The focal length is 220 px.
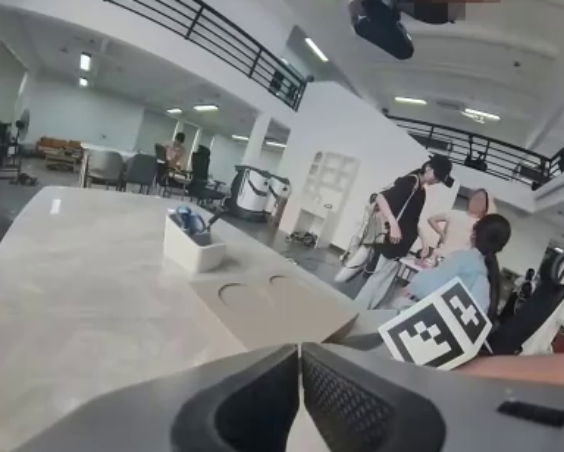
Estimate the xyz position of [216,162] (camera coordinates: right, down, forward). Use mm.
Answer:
(-2193, -2139, 7140)

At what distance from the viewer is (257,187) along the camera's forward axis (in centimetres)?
419.2

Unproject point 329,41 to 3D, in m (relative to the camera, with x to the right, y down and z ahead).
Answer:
(1.191, -4.858, 4.755)

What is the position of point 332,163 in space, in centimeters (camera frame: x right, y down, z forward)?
(100.1, -125.0, 424.1)

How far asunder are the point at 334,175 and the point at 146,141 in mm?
5589

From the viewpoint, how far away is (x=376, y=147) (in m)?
3.694

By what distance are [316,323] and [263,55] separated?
17.831 ft

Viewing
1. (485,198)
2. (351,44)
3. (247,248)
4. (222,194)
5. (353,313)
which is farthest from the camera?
(351,44)

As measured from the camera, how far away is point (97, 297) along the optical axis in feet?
0.854

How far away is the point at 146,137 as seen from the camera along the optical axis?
5849 mm

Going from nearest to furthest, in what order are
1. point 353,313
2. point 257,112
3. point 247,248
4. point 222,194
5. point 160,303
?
point 160,303 → point 353,313 → point 247,248 → point 222,194 → point 257,112

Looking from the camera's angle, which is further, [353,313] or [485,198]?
[485,198]

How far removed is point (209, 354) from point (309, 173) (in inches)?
179.36

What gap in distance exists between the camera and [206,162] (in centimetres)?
352.0

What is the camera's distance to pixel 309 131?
463.8cm

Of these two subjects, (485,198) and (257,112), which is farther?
(257,112)

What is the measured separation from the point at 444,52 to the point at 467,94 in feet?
5.402

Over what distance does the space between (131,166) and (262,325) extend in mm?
3023

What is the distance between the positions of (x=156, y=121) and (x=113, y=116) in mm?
1245

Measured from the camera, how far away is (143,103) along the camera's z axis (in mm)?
5534

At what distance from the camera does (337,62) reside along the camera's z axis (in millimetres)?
5228

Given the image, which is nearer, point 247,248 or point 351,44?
point 247,248

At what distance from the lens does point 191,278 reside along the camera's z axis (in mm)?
404
